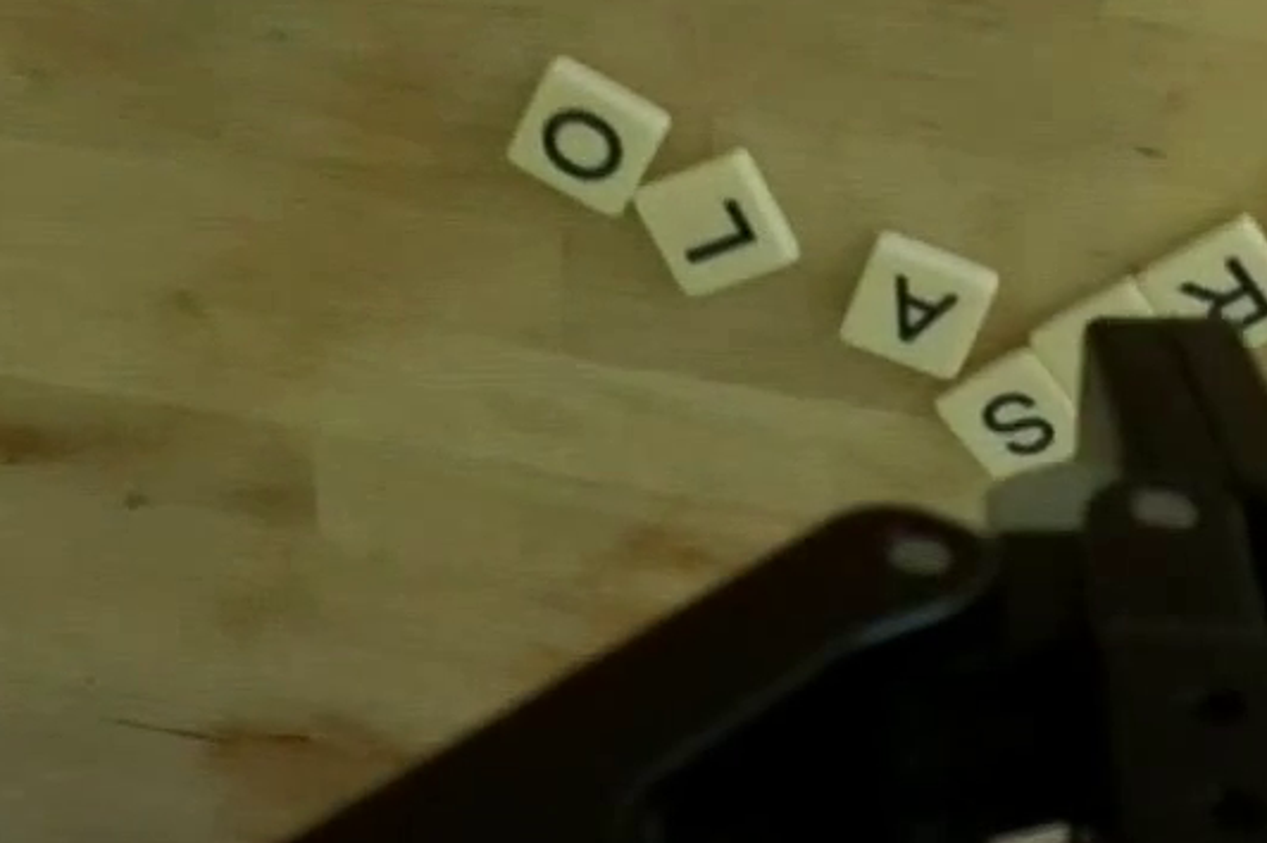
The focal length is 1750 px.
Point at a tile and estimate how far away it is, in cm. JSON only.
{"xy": [920, 308], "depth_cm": 25.8}
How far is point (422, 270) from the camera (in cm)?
27.1
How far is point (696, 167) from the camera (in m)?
0.252
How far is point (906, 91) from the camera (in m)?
0.244
